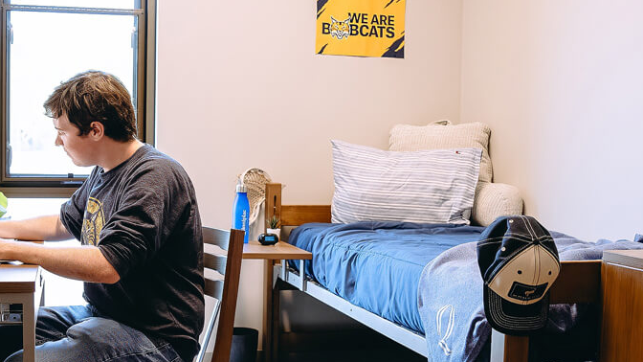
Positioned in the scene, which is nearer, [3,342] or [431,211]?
[3,342]

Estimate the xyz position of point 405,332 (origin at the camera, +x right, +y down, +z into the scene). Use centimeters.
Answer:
(26, 47, 245)

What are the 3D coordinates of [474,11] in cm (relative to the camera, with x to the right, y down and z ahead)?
(75, -83, 404)

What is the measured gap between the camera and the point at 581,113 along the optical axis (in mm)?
3218

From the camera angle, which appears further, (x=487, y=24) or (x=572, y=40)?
(x=487, y=24)

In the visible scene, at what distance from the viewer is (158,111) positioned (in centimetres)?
366

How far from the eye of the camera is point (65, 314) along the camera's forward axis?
218cm

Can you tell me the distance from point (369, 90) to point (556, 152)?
1021 millimetres

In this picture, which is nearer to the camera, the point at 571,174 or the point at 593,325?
the point at 593,325

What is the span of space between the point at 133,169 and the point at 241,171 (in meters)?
1.78

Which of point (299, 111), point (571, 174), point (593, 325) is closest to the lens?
point (593, 325)

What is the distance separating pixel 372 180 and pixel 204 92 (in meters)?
0.90

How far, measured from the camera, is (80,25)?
370cm

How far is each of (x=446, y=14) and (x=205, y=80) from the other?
1298 millimetres

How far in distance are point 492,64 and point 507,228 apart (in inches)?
89.7

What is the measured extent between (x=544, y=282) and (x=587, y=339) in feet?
1.23

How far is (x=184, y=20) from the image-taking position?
3701mm

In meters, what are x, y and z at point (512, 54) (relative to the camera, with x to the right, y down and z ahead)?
(0.86, -0.57, 3.69)

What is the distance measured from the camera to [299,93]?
3.88 meters

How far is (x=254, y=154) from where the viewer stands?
12.5 ft

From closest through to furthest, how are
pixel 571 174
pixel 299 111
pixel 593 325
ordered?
pixel 593 325 < pixel 571 174 < pixel 299 111

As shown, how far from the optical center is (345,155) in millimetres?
3762

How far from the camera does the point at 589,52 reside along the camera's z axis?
10.4 ft
